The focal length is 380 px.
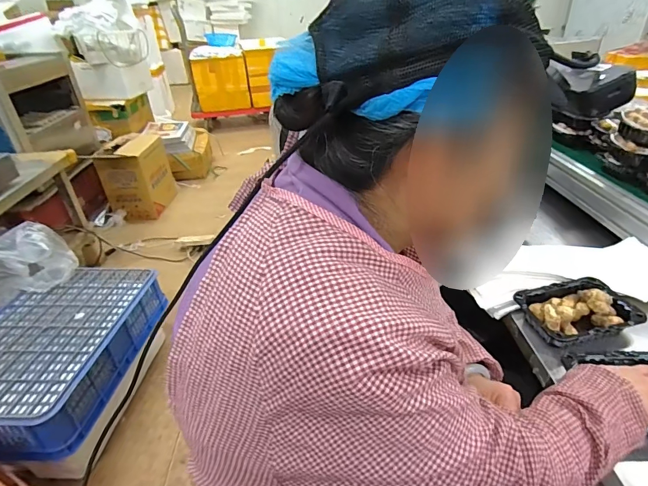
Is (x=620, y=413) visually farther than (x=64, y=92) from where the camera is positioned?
No

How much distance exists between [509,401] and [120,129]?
2.782 metres

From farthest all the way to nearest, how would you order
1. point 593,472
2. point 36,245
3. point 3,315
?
point 36,245 → point 3,315 → point 593,472

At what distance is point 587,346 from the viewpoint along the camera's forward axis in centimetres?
61.4

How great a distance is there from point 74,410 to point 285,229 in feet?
3.154

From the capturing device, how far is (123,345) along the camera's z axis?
1.150 m

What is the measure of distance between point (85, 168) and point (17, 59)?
0.551m

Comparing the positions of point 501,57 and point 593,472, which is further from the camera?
point 593,472

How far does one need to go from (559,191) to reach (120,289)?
1.335 m

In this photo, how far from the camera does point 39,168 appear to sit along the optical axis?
58.99 inches

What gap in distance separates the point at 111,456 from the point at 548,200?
4.631 feet

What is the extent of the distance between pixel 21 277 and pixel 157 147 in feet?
3.860

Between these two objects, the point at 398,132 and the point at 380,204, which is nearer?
the point at 398,132

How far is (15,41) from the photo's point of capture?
2.047 m

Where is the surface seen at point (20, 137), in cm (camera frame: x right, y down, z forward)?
(-126.8, -44.4, 170.0)

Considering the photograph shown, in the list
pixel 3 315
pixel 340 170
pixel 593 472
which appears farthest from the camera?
pixel 3 315

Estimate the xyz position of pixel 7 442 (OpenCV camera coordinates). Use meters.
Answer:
(-0.723, 0.457, 0.931)

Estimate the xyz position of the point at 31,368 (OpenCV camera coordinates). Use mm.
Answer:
(-719, 310, 997)

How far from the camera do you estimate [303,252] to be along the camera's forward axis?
11.93 inches

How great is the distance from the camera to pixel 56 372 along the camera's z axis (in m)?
0.998

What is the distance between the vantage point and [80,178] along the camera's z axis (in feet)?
6.908

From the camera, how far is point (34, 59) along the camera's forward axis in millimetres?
1903

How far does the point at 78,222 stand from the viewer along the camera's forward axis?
5.984ft
